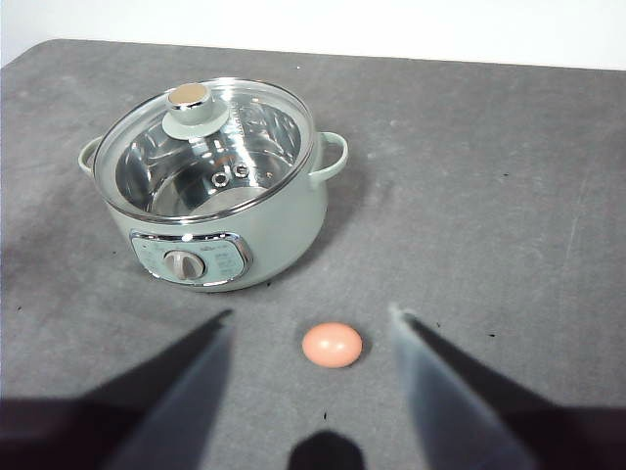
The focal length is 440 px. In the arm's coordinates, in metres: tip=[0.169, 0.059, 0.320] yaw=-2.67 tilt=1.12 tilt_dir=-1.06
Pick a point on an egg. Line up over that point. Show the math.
Egg: at (331, 345)
Spot straight below the gripper: below the picture
Gap right in the picture ≈ -0.010 m
Gap up in the picture ≈ 0.145 m
Picture right, in the arm's axes = (cos(yaw), sin(yaw)) = (cos(-2.67), sin(-2.67)) = (-0.891, -0.454)
Picture up, in the arm's axes = (-sin(yaw), cos(yaw)) = (0.454, -0.891)
Move = gap right × picture right + gap up × picture up = -0.010 × (-0.891, -0.454) + 0.145 × (0.454, -0.891) = (0.075, -0.125) m
New position = tip + move = (0.169, 0.059) + (0.075, -0.125) = (0.244, -0.066) m
Distance to move = √(0.075² + (-0.125)²) = 0.146 m
Lined up already (within 0.02 m)? 0.146 ≥ 0.02, so no
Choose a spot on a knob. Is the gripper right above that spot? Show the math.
Knob: at (186, 264)
Spot straight below the gripper: below the picture
Gap right in the picture ≈ -0.147 m
Gap up in the picture ≈ 0.205 m
Picture right, in the arm's axes = (cos(yaw), sin(yaw)) = (cos(-2.67), sin(-2.67)) = (-0.891, -0.454)
Picture up, in the arm's axes = (-sin(yaw), cos(yaw)) = (0.454, -0.891)
Move = gap right × picture right + gap up × picture up = -0.147 × (-0.891, -0.454) + 0.205 × (0.454, -0.891) = (0.224, -0.116) m
New position = tip + move = (0.169, 0.059) + (0.224, -0.116) = (0.393, -0.057) m
Distance to move = √(0.224² + (-0.116)²) = 0.252 m
Lined up (within 0.02 m)? 0.252 ≥ 0.02, so no
